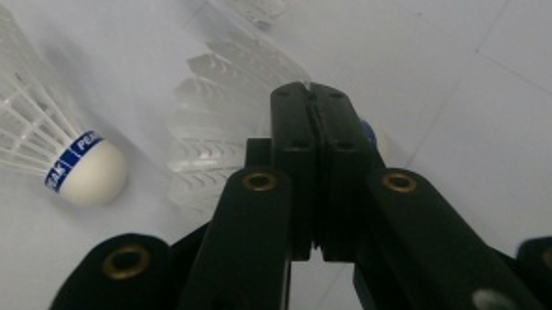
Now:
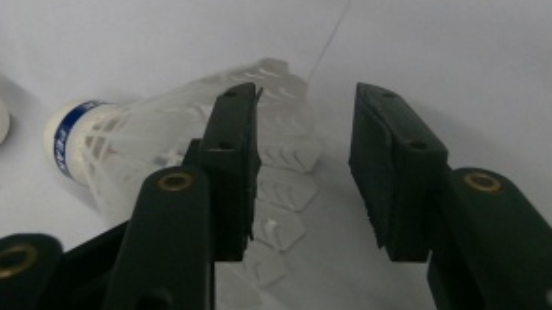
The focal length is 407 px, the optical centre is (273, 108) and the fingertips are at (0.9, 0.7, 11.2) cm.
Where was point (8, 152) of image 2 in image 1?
[121, 202]
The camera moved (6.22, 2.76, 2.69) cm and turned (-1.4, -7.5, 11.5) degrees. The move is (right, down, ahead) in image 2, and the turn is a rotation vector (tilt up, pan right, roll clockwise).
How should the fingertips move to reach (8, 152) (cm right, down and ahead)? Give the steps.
In image 1: (121, 202)
Lens distortion: small
Corrected for the turn = (121, 202) rotated by (1.4, 7.5, -11.5) degrees = (199, 210)
Parallax in x = 199 - 8 = 191 px
Pixels from centre = 199 - 273 = -74 px
Depth = (focal length * move right - pixels from centre * move ahead) / parallax = (407 * 6.22 - (-74) * 2.69) / 191 = (2531.54 - (-199.06)) / 191 = 2730.6 / 191 = 14.3 cm
Right of the camera = (x - centre x) * depth / focal length = (8 - 273) * 14.3 / 407 = -9.3 cm
Down from the camera = (y - centre y) * depth / focal length = (152 - 108) * 14.3 / 407 = 1.5 cm
Offset = (right, down, depth) - fingertips = (-9.3, 1.5, 14.3) - (0.9, 0.7, 11.2) = (-10.2, 0.8, 3.1) cm
Would closing now pinch that exact spot? no
